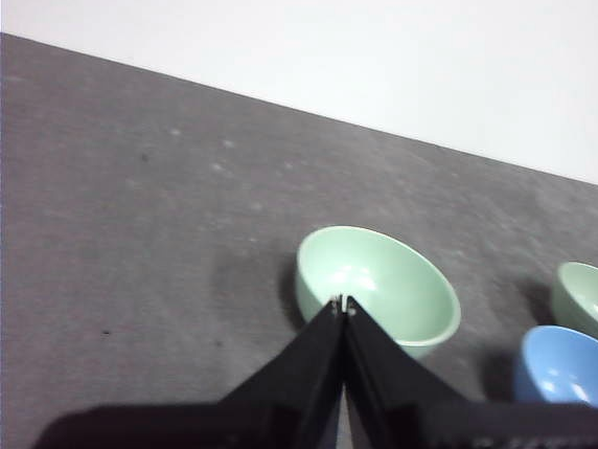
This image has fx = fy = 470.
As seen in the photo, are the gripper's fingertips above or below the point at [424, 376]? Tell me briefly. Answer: The gripper's fingertips appear above the point at [424, 376] in the photo.
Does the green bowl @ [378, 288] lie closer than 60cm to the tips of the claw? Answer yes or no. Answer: Yes
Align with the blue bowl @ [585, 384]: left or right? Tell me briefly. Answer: That's right.
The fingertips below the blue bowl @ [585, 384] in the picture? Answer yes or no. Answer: No.
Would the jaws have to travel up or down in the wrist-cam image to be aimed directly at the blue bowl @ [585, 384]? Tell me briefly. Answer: Down in the wrist-cam view.
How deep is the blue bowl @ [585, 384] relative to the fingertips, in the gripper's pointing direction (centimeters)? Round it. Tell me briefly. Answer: It's 23cm.
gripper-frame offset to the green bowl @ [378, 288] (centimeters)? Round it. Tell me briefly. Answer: It's 3cm right, 14cm down and 27cm forward in the gripper's frame.
